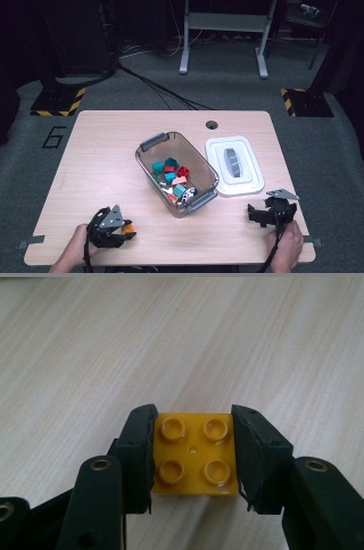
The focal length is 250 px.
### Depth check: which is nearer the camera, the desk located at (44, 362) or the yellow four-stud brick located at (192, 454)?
The yellow four-stud brick

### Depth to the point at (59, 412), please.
12.2cm

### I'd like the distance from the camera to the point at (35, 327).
14.2cm

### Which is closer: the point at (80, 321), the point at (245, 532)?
The point at (245, 532)

